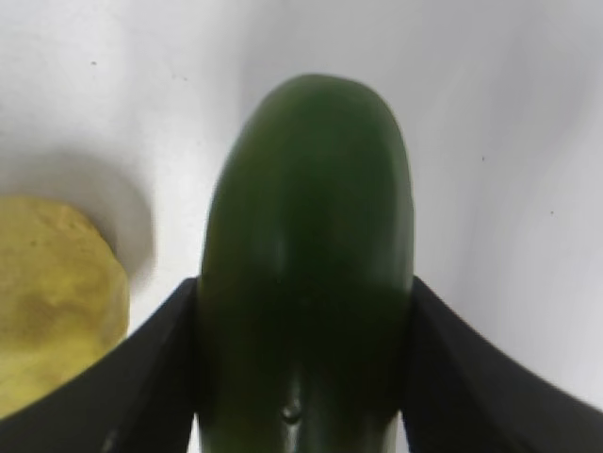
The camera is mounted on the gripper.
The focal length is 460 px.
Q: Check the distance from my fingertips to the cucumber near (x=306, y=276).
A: 3.8 cm.
